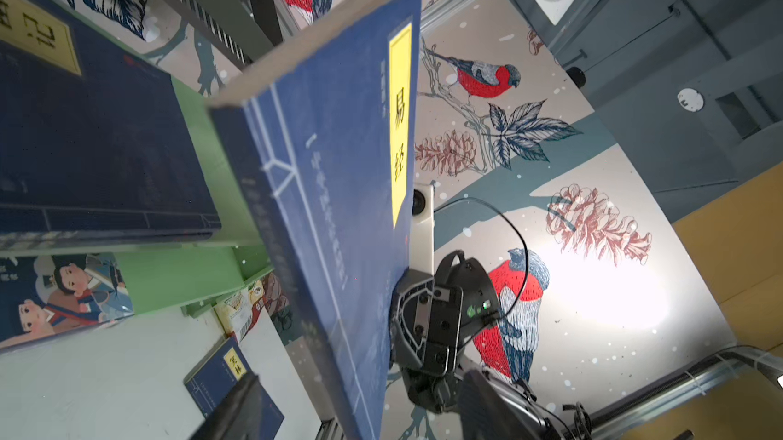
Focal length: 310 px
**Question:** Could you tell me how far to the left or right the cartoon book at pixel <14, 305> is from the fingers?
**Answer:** 0.242 m to the left

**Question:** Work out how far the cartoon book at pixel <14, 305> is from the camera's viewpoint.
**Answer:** about 0.219 m

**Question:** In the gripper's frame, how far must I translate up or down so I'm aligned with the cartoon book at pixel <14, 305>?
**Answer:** 0.070 m down

